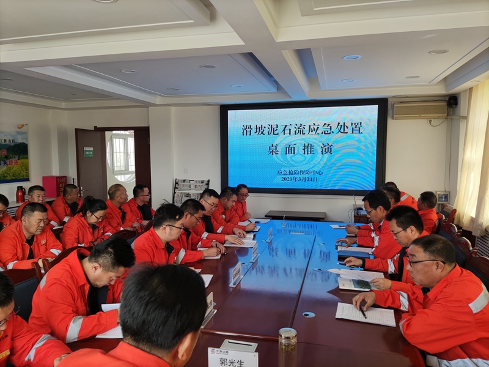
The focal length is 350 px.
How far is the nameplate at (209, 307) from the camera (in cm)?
186.9
